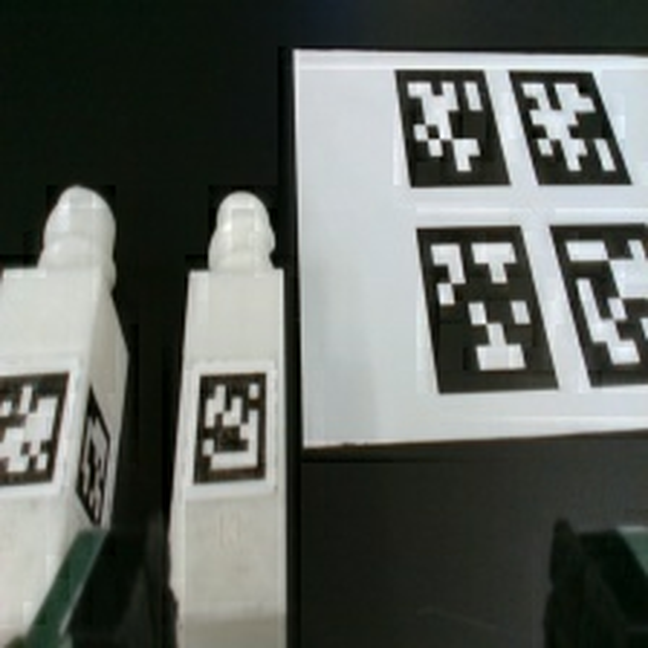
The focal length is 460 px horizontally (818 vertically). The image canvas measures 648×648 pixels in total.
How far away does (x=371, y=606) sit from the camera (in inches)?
5.80

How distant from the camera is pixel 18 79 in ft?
0.726

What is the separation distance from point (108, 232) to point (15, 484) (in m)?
0.063

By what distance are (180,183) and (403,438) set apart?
4.57 inches

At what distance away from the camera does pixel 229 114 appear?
22.2cm

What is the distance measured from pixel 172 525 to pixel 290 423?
5.5 centimetres

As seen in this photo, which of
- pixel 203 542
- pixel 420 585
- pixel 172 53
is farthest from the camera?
pixel 172 53

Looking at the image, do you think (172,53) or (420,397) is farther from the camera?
(172,53)

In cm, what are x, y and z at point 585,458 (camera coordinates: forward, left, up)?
(17.0, -9.6, -2.9)

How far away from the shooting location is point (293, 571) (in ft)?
0.492

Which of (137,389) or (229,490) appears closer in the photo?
(229,490)

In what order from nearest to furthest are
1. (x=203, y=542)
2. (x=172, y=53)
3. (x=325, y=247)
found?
(x=203, y=542), (x=325, y=247), (x=172, y=53)

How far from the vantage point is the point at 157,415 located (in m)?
0.165

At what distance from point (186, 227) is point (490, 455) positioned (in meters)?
0.133

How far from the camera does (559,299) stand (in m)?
0.195

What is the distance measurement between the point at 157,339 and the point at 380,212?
99mm

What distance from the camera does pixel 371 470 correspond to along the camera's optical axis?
6.43 inches

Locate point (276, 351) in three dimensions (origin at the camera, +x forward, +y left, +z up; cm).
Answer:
(14.2, 1.6, -0.6)

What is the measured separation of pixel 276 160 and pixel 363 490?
9.9 cm

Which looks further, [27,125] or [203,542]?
[27,125]

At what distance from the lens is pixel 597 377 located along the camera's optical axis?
182 mm

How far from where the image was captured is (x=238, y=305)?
0.146 meters

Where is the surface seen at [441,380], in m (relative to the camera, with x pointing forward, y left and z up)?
(0.177, -0.044, -0.013)
